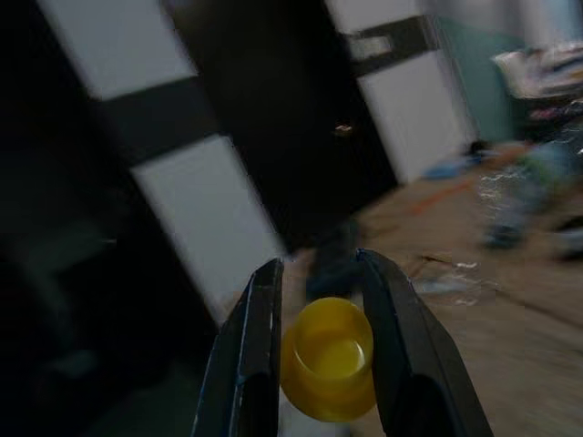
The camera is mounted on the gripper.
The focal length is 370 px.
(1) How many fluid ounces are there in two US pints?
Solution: Two US pints equal 32 US fluid ounces.
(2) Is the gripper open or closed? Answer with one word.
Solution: Open
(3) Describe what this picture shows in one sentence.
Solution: In a dim, tilted and blurry view, two dark gripper fingers are at a round yellow object, with a cluttered brownish surface and black and white panels behind.
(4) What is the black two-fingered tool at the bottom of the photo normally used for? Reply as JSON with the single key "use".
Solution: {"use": "gripping and picking up objects"}
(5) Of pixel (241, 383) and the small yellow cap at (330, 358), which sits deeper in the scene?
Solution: small yellow cap at (330, 358)
